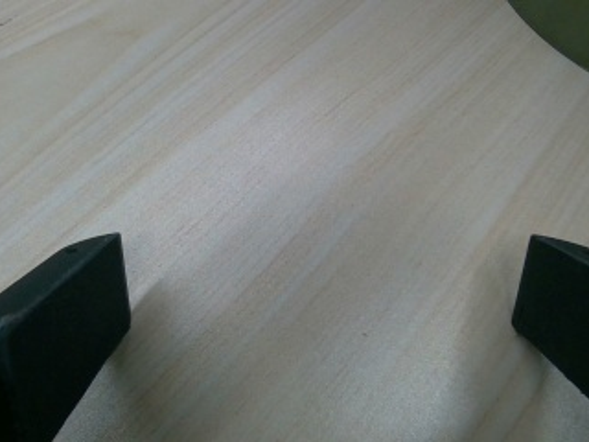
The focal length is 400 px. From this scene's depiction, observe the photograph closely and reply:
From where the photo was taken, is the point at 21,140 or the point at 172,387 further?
the point at 21,140

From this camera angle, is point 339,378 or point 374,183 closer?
point 339,378

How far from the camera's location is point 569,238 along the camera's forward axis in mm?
111

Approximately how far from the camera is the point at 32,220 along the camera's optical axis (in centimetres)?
11.0

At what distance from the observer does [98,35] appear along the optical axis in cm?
14.2

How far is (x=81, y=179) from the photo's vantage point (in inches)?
4.56

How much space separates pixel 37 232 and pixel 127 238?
0.025m

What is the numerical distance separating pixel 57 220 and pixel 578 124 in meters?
0.161

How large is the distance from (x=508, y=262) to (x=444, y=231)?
0.71 inches

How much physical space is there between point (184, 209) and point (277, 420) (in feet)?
0.196

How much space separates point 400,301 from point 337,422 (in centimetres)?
3.3

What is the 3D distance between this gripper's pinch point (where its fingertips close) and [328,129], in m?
0.038

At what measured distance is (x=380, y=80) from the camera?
135mm

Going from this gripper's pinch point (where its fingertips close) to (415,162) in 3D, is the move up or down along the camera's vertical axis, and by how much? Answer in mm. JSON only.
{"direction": "up", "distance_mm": 25}

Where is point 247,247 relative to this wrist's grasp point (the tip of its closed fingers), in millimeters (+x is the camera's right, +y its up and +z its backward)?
(-20, 0, 6)

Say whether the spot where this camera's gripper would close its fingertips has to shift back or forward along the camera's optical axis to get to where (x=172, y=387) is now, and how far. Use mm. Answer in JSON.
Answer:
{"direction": "back", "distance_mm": 22}

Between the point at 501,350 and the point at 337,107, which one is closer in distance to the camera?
the point at 501,350

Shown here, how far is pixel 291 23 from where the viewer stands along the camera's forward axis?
147 mm

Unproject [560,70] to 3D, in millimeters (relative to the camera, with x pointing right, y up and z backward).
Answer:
(92, 52, -139)

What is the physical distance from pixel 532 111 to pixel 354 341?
9.6 centimetres

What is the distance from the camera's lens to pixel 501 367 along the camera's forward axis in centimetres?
9.5

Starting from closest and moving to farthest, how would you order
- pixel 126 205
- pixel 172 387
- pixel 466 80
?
1. pixel 172 387
2. pixel 126 205
3. pixel 466 80

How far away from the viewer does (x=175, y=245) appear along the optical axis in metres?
0.107

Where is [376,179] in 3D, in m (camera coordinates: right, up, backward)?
(0.024, 0.012, -0.118)

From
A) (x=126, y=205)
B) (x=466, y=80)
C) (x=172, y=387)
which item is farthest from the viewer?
(x=466, y=80)

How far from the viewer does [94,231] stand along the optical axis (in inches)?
4.29

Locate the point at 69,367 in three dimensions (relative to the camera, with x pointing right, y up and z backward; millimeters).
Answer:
(-36, -23, -63)
